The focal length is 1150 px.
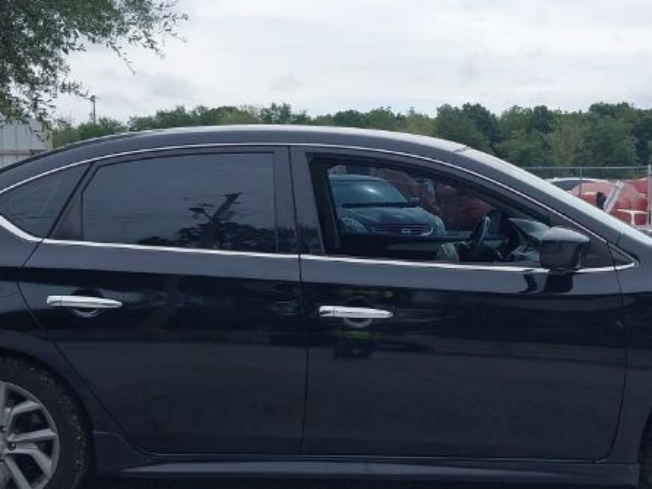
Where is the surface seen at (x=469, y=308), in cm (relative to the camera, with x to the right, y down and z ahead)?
(62, 28, 496)

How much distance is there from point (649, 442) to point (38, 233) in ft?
9.46

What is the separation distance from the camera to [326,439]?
16.5 feet

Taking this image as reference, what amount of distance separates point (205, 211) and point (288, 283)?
1.74 feet

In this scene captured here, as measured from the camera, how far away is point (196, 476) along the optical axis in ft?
16.8

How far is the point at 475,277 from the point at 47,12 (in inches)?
338

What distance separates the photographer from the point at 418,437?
4996 millimetres

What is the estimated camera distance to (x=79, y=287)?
511cm

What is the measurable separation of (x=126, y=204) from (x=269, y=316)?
86cm

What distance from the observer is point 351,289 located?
16.4 feet

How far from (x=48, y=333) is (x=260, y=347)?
941 millimetres

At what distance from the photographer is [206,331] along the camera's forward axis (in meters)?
5.06

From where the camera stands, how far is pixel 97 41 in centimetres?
1420

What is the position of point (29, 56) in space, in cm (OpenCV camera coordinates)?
(-333, -210, 1318)

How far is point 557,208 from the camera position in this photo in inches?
202

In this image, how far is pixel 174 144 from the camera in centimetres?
534

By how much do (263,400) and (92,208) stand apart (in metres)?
1.17

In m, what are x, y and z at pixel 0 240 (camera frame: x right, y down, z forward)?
(-1.47, -0.01, 5.23)
